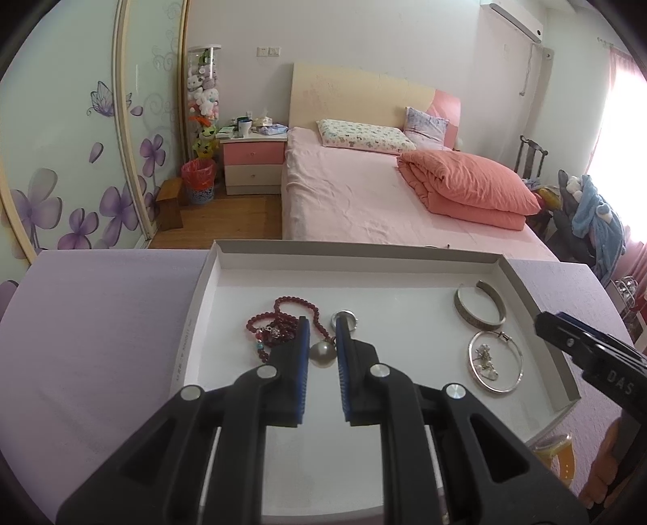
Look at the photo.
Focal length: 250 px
Q: Depth comparison between the white tray at (356, 250) and the pink bed at (356, 189): which is farther?
A: My answer is the pink bed.
Q: Give me the depth of the grey pearl at (322, 355).
A: It's about 0.113 m away.
Q: Pick the farther one: the surface at (392, 385) or the silver cuff at (477, 318).
A: The silver cuff at (477, 318) is farther.
Q: what is distance of the surface at (261, 201) to the camera
A: Around 1.708 m.
Q: Say the depth of the surface at (364, 66).
A: Estimated at 1.465 m.
Q: Is the surface at (480, 197) at a shallower depth than the surface at (478, 106)? Yes or no?
A: Yes
Q: Depth estimate for the surface at (453, 280), please.
A: It's roughly 0.247 m from the lens.
Q: How far is the surface at (194, 137) from me, looking through this camera?
A: 1.565 m.
